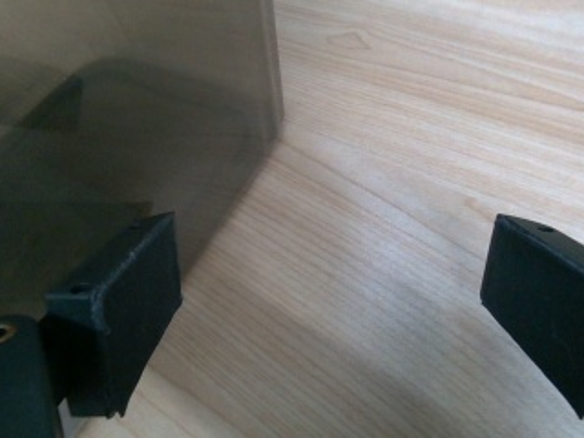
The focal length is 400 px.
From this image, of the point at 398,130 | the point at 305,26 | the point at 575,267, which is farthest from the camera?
the point at 305,26

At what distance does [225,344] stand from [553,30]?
0.599ft

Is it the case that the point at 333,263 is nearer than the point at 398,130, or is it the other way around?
the point at 333,263

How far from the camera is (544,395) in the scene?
0.104 m

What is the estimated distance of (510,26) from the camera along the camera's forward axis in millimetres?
172

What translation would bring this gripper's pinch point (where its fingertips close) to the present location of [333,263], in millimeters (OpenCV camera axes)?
(5, 8, 18)

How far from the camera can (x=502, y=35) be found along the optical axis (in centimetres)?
16.9

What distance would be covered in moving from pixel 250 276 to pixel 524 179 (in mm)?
99

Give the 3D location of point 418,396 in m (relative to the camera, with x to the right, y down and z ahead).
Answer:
(0.035, 0.049, 0.108)

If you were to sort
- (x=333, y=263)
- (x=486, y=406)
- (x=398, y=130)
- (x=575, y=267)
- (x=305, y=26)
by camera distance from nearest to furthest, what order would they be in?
(x=575, y=267) → (x=486, y=406) → (x=333, y=263) → (x=398, y=130) → (x=305, y=26)

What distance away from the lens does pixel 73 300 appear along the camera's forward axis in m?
0.063

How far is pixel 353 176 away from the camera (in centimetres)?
14.6

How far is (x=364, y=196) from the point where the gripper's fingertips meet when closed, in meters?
0.037

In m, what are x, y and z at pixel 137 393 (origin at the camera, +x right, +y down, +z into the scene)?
(-0.047, 0.053, 0.120)

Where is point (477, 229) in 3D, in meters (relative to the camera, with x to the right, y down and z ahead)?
(0.060, 0.003, 0.129)

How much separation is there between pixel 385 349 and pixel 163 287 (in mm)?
66

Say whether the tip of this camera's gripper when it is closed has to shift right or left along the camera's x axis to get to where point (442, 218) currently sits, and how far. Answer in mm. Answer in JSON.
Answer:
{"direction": "right", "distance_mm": 42}

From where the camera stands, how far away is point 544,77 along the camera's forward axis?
155mm

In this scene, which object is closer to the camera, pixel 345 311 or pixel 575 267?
pixel 575 267

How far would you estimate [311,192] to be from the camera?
145 millimetres

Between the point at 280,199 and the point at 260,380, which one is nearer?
the point at 260,380

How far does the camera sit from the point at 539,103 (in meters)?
0.149

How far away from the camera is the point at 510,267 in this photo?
3.46 inches

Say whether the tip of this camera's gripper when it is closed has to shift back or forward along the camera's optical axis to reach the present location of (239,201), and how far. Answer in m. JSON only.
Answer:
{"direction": "forward", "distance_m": 0.036}

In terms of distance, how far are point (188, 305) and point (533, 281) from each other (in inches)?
3.89

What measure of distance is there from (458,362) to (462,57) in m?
0.125
